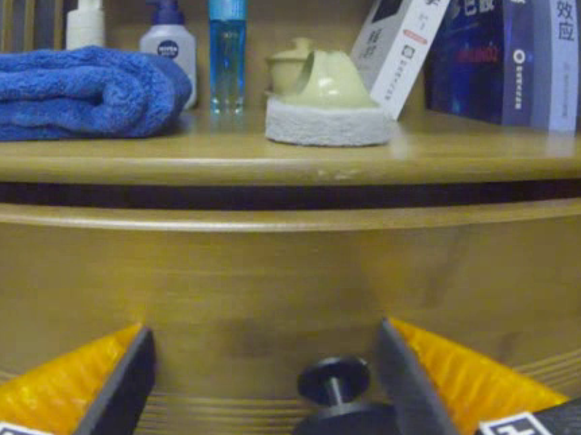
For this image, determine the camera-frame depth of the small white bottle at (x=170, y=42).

I'd say 424 mm.

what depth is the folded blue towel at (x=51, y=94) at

It's about 222 mm away.

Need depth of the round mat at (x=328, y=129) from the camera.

Estimated at 223 mm.

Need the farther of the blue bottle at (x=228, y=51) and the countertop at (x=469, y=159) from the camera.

The blue bottle is more distant.

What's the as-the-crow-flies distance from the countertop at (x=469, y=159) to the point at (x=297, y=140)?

Roughly 91 mm.

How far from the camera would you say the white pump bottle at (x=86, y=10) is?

About 393 mm from the camera.

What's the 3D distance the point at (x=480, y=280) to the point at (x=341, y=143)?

~106 mm

